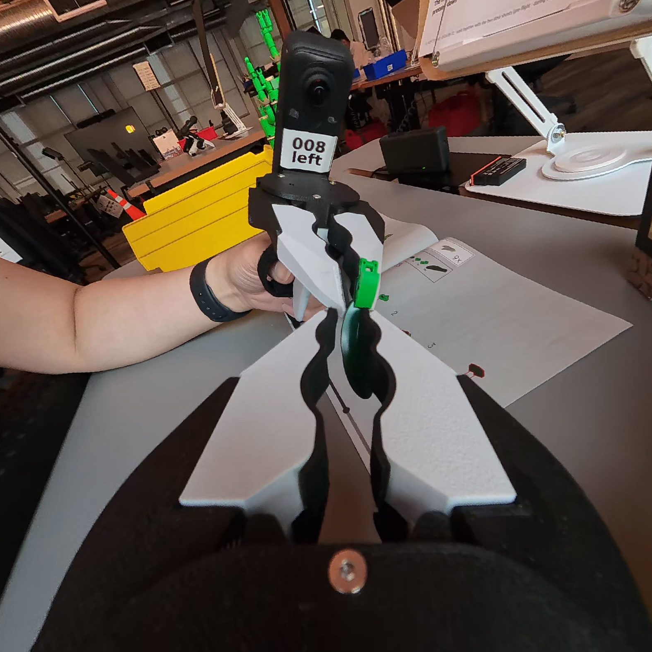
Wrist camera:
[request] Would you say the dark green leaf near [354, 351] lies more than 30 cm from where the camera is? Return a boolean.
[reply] false
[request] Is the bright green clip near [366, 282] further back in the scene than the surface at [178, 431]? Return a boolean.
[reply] true
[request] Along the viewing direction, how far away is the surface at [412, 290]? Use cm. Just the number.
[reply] 28.6
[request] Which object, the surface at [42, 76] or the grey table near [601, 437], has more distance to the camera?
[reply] surface at [42, 76]
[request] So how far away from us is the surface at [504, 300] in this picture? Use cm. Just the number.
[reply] 23.8
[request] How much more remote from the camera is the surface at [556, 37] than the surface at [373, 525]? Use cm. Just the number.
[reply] 7.5
